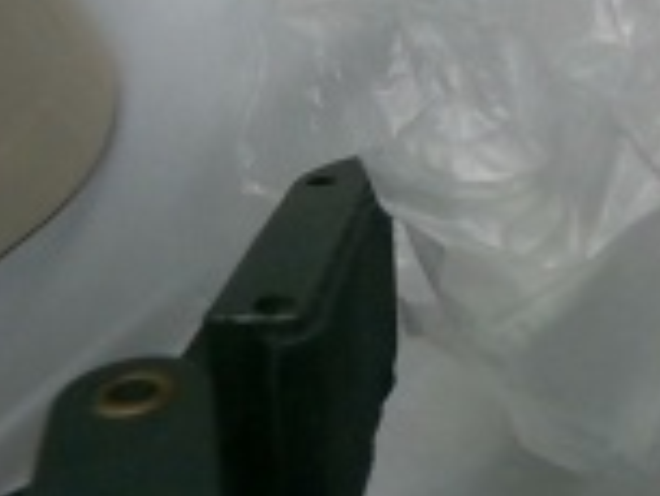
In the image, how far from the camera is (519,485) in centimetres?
13.8

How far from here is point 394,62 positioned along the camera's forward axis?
167mm

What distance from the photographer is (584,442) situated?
0.133 m

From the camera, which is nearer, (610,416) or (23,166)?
(610,416)

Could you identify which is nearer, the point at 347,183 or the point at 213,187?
the point at 347,183

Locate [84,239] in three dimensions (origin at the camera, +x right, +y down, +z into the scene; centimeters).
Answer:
(-4.0, -0.2, 17.2)

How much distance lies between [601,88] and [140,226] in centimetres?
8.3

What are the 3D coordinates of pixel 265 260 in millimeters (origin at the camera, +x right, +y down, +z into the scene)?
(-5, 1, 84)

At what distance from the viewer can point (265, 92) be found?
0.575ft

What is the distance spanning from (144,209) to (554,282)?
0.074 meters

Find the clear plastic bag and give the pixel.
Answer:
[567,53]

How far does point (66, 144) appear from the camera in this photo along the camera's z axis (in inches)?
6.46

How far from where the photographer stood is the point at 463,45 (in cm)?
16.4

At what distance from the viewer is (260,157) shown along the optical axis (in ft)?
0.558

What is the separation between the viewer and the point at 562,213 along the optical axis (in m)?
0.144

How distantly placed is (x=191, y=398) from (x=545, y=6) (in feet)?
0.384

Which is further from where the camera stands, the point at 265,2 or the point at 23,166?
the point at 265,2

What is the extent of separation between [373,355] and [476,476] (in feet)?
0.185
